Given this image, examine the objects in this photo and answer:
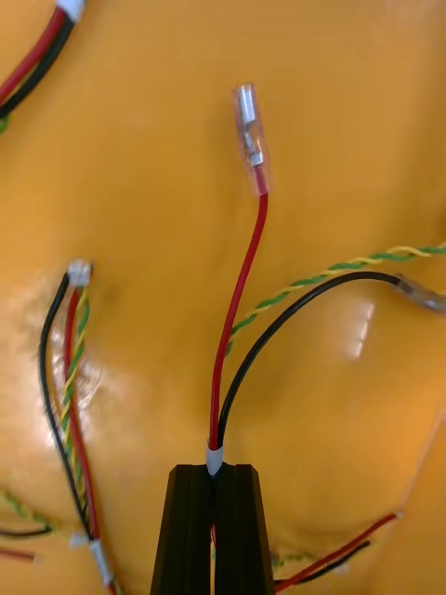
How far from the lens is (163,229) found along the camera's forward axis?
9.3cm

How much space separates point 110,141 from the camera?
0.084 meters

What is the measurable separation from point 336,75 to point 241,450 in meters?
0.112

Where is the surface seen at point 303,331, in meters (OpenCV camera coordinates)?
(0.026, 0.010, 0.108)

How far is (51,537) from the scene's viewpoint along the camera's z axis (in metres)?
0.130

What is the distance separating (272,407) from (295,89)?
0.296 feet

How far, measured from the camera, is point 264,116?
0.085m

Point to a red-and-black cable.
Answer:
[243, 280]

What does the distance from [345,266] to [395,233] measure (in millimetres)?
16

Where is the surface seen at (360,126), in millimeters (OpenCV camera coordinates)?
(35, -41, 88)

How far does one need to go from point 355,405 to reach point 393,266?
0.049 metres

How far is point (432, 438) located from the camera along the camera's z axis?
131mm

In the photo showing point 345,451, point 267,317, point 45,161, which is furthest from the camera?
point 345,451

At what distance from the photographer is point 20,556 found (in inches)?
5.13

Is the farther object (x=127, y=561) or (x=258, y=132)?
(x=127, y=561)

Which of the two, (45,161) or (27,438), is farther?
(27,438)

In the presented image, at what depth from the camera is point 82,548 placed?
0.134m

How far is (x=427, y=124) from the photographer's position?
0.090 m
